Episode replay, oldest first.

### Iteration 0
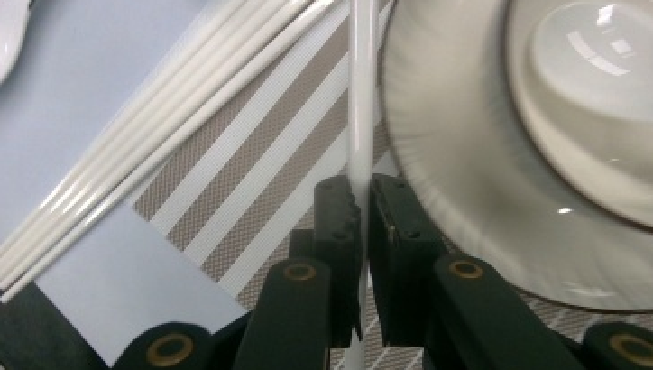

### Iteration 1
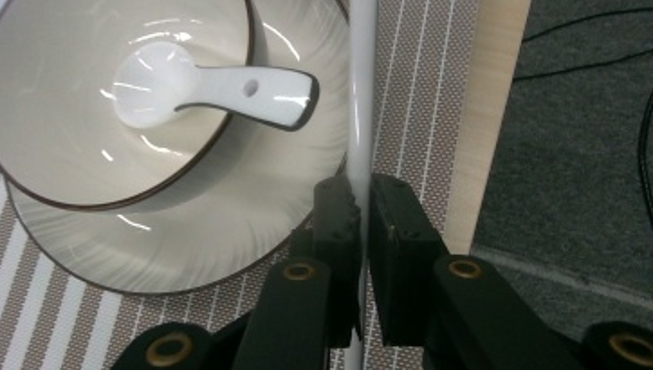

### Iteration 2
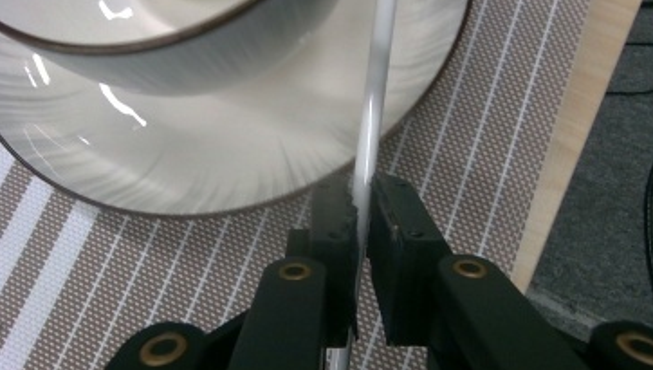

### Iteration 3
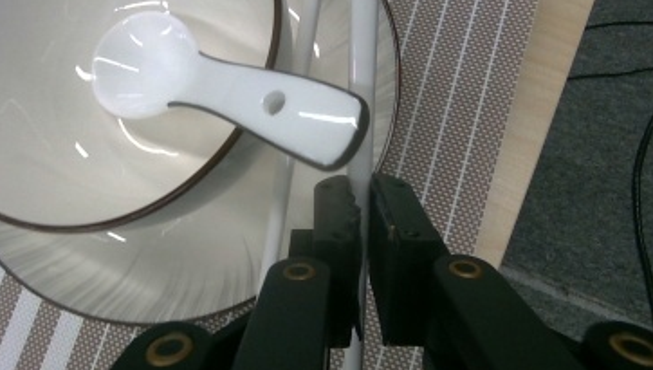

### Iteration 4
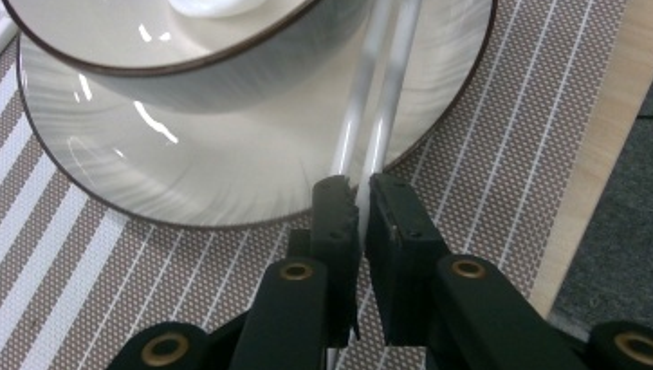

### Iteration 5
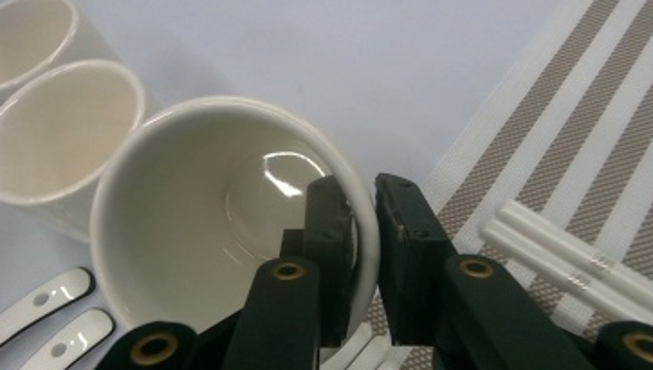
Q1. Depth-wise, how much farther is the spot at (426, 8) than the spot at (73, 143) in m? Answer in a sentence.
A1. My estimate is 0.069 m.

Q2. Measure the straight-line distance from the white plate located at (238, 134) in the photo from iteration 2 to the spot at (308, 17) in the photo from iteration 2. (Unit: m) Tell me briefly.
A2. About 0.057 m.

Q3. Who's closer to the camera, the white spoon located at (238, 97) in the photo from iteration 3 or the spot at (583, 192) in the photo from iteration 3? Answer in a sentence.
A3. Pretty sure it's the white spoon located at (238, 97) in the photo from iteration 3.

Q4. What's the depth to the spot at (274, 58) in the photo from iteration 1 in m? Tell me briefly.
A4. Estimated at 0.205 m.

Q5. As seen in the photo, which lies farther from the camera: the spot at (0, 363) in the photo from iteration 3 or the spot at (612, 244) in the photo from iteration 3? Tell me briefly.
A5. The spot at (612, 244) in the photo from iteration 3.

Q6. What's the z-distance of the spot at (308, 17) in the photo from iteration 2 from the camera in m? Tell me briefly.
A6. Depth: 0.101 m.

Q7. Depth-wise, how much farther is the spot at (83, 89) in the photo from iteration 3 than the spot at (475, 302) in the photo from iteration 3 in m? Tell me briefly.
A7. About 0.095 m further away.

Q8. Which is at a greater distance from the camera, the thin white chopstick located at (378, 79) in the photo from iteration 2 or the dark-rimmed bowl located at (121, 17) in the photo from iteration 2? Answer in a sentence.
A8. The farther one is the dark-rimmed bowl.

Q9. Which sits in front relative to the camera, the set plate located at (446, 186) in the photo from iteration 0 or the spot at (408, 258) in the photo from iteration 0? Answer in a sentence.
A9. It's the spot at (408, 258) in the photo from iteration 0.

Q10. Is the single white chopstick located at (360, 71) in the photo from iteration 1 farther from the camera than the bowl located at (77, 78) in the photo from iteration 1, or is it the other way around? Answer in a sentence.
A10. The farther one is the bowl.

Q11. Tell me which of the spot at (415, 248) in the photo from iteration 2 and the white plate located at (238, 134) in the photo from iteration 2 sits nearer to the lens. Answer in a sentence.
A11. The spot at (415, 248) in the photo from iteration 2 is closer.

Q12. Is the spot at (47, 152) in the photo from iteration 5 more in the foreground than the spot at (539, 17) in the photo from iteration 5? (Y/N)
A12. Y

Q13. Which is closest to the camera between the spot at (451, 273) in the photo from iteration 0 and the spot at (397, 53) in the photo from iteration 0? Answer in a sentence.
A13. The spot at (451, 273) in the photo from iteration 0 is the nearer one.

